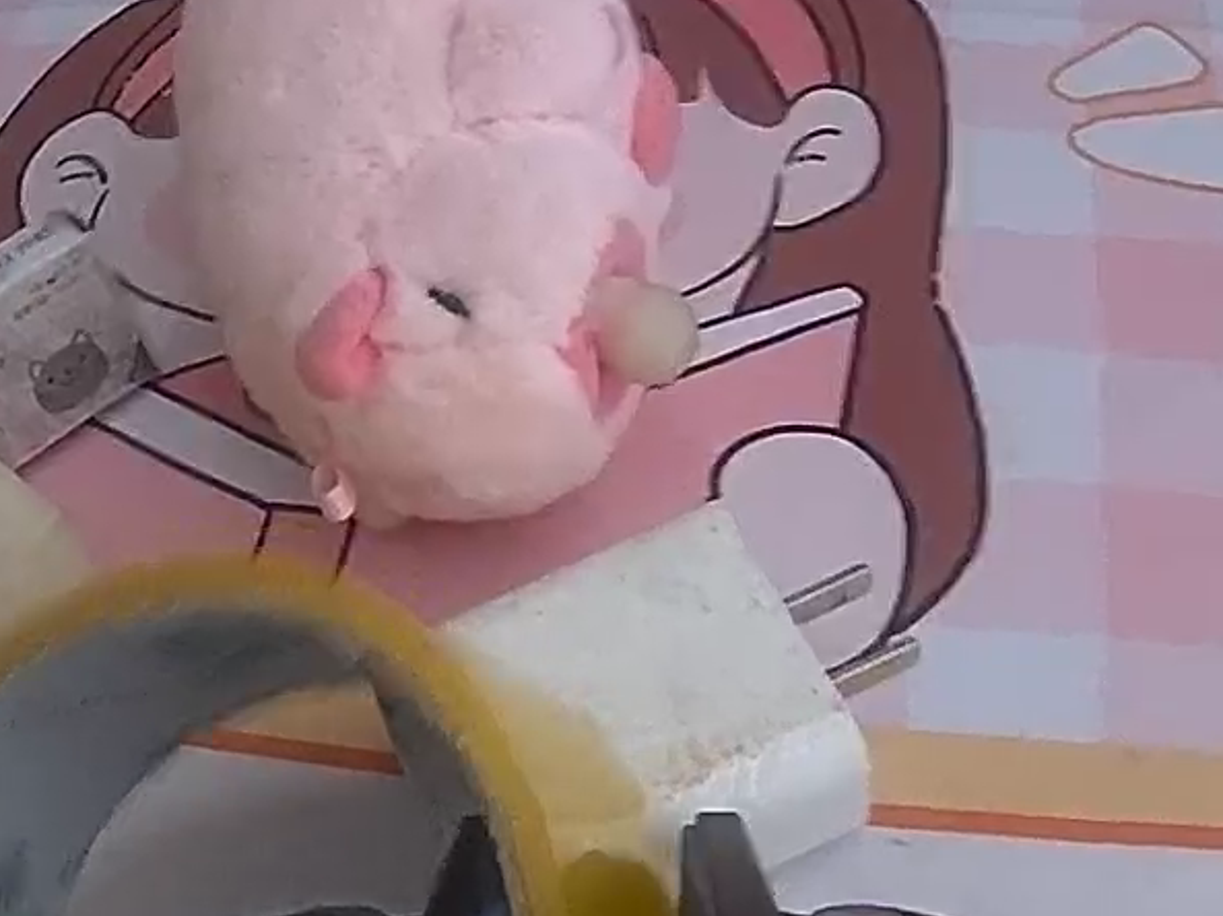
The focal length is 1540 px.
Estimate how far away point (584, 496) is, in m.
0.231
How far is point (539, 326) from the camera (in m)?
0.198
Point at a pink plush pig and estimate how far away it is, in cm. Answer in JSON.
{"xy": [417, 95], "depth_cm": 20.2}
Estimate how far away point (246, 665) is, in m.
0.143
